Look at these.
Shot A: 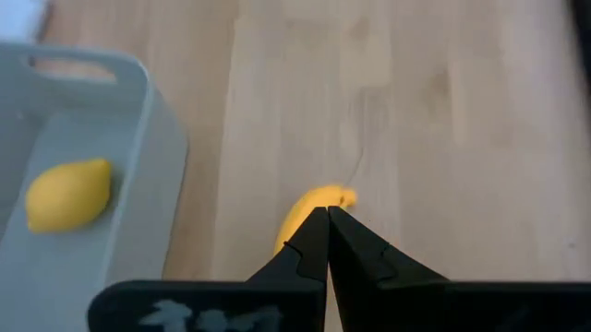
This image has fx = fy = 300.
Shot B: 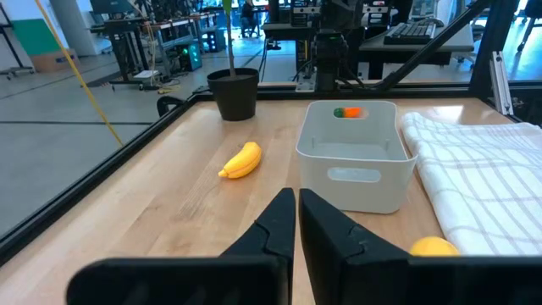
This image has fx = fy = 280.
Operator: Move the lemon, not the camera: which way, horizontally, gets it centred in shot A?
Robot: right
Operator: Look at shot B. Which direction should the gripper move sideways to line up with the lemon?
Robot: right
